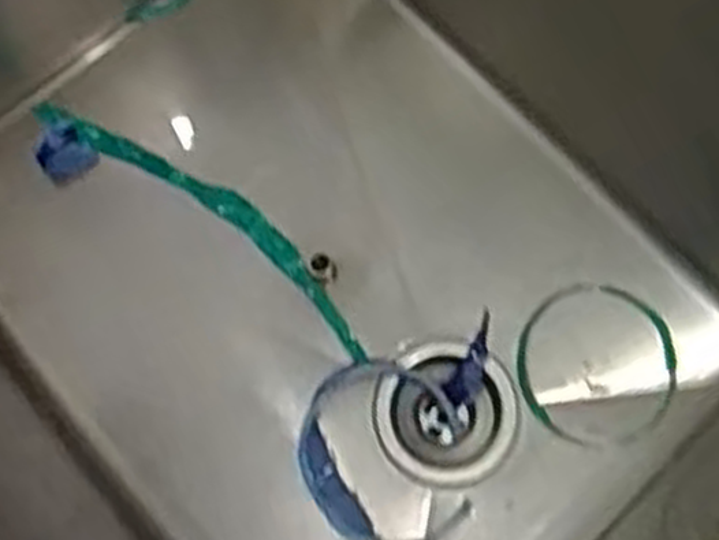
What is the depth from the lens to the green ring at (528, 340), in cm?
87.0
